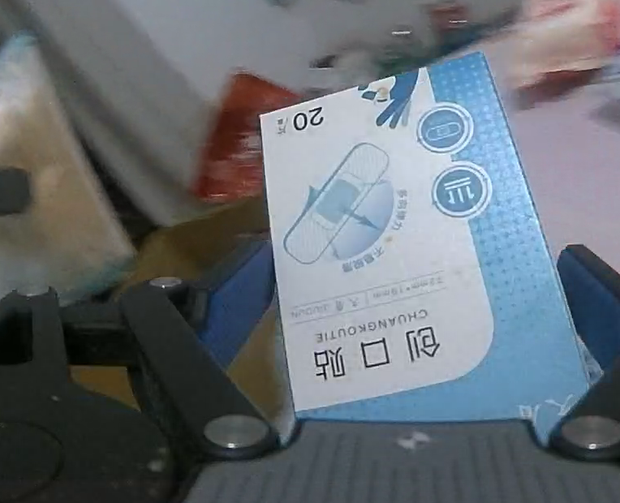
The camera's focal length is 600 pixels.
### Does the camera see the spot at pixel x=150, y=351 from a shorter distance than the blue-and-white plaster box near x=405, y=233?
Yes

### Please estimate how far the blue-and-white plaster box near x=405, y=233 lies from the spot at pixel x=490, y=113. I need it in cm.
My estimate is 3.4 centimetres.

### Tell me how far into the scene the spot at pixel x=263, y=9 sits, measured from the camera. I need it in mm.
2119 millimetres.

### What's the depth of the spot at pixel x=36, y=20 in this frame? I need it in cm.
That's 175.4 centimetres.

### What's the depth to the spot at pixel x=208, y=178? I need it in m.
Roughly 1.752 metres.

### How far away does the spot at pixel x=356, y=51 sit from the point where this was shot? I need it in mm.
The depth is 2030 millimetres.

